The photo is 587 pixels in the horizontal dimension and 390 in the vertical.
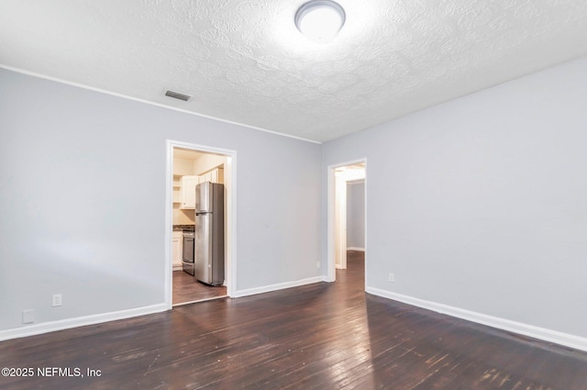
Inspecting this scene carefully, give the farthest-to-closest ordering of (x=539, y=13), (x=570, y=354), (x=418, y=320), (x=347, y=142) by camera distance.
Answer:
(x=347, y=142), (x=418, y=320), (x=570, y=354), (x=539, y=13)

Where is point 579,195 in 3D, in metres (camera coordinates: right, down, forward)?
(2.67, 0.00, 2.54)

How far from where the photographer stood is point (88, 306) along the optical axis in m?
3.04

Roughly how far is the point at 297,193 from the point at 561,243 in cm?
350

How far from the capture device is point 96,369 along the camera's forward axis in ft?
7.17

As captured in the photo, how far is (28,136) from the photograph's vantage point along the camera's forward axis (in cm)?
283

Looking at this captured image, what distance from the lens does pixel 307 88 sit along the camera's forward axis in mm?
3133

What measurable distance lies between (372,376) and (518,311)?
1.91m

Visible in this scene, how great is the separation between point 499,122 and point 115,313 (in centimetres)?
492

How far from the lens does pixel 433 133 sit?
144 inches

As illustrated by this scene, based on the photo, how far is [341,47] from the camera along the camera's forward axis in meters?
2.35

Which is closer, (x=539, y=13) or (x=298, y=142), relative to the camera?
(x=539, y=13)

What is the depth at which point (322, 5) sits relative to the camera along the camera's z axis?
1.86 metres

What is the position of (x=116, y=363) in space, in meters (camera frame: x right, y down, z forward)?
(-1.47, 1.41, 2.26)

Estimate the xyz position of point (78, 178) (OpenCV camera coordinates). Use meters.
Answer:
(-2.43, -0.19, 3.06)

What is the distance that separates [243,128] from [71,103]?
2.16 metres

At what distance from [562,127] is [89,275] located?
17.0ft

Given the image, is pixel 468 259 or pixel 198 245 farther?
pixel 198 245

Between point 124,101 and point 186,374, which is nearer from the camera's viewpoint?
point 186,374

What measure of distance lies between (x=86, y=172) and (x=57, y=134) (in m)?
0.49

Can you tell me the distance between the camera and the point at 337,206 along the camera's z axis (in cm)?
674

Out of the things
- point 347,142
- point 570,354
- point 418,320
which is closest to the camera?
point 570,354

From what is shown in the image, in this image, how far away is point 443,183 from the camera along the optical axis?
3.54 metres
